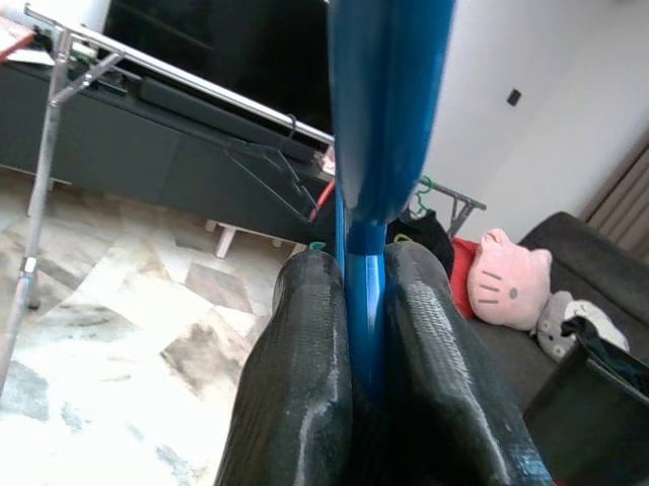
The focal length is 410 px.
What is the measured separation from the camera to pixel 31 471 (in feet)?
2.72

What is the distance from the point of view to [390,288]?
0.07m

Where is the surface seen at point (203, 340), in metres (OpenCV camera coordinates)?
(-0.412, 0.336, 1.363)

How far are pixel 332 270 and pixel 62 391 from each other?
3.868 ft

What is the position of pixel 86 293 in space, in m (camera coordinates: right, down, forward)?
(-0.770, 0.171, 1.310)

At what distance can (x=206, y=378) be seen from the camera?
123.2 cm

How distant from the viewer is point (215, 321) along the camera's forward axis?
4.828ft

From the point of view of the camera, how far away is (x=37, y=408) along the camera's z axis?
935 mm

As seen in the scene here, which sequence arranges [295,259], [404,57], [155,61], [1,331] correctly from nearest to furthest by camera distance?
[404,57] < [295,259] < [155,61] < [1,331]

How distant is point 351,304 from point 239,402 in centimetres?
2.6

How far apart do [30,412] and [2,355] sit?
14.3cm

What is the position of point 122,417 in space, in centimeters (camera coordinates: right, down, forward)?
(-50.4, 43.9, 100.5)

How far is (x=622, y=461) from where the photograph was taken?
2.752 ft

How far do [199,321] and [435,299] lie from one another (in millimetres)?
1466

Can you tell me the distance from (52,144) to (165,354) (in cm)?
68.5

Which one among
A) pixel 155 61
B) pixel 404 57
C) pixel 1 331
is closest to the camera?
pixel 404 57

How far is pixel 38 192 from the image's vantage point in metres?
0.85

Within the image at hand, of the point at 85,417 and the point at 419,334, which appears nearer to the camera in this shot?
the point at 419,334

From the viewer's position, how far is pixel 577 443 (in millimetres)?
873

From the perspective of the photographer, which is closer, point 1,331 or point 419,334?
point 419,334

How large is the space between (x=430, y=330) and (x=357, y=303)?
0.049 feet

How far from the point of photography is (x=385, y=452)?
0.06 meters
